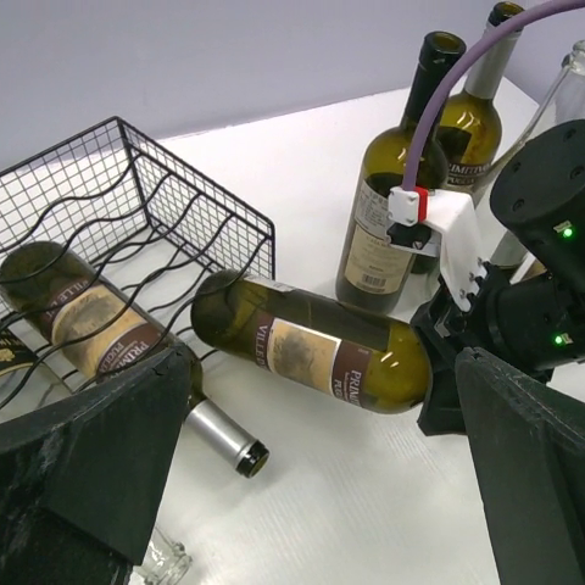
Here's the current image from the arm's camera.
If the arm jogs its gripper a bit to the left in the camera image, does that move it away from or toward the wine bottle at 48,280? Answer: Toward.
Suppose a robot must pull the wine bottle at 48,280, not push it, so it lines up with the image centre. Which side of the wine bottle at 48,280 should the gripper hold, right or left? Answer: Right.
